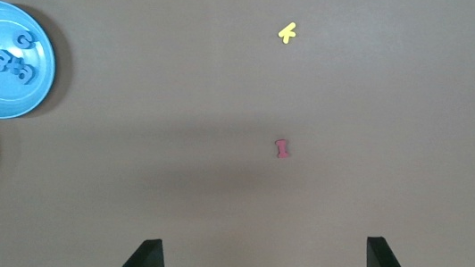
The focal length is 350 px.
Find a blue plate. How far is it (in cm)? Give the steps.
Position in the image: (31, 95)
Edges: (28, 13), (28, 112)
Apparent size = 112 − 13 = 99 px
Actual size ≈ 16.9 cm
Distance = focal length × actual size / apparent size = 350 × 16.9 / 99 = 59.7 cm
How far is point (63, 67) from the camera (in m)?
0.605
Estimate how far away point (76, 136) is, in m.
0.625
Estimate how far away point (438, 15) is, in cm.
58.5
